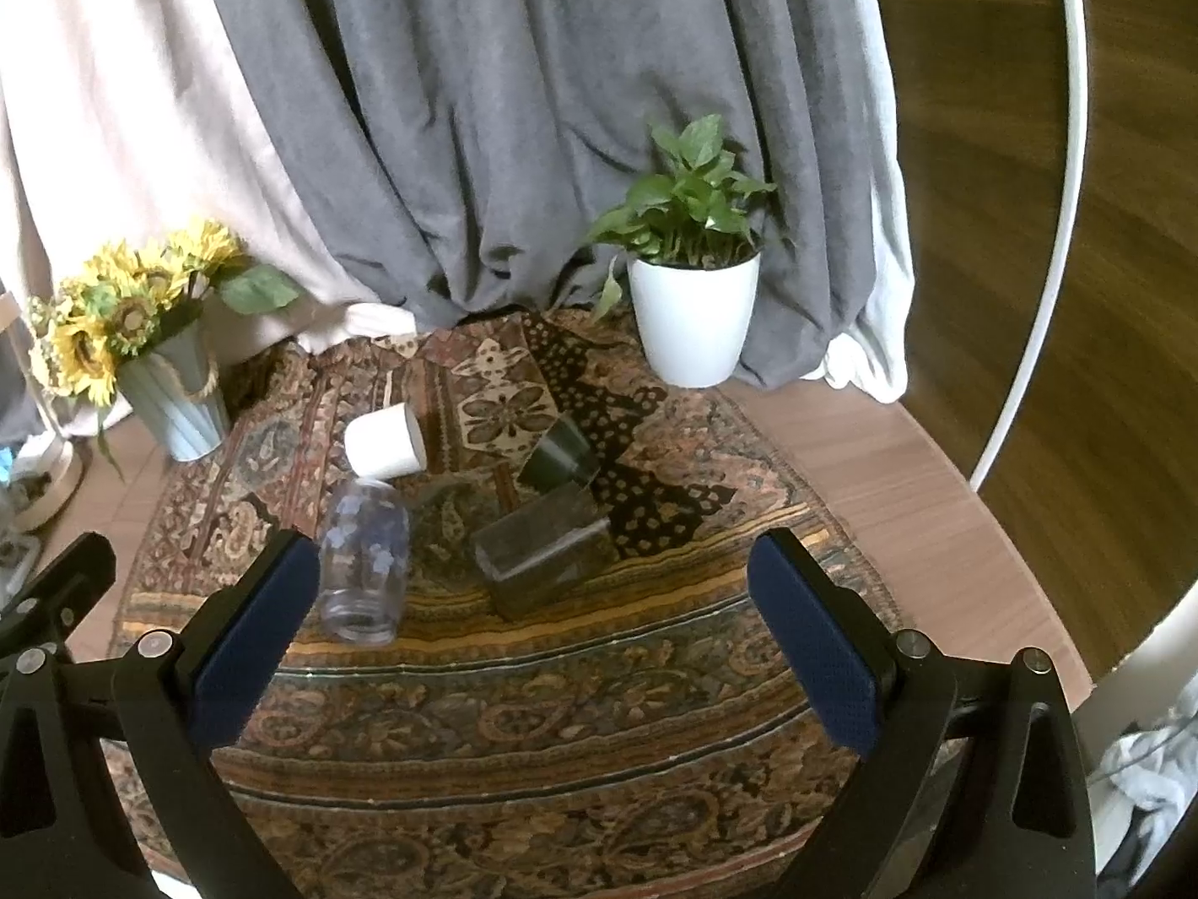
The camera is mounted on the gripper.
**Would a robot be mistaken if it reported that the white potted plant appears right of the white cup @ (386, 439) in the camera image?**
no

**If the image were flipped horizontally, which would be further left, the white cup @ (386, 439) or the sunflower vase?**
the white cup

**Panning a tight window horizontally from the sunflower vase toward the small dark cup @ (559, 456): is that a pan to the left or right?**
right

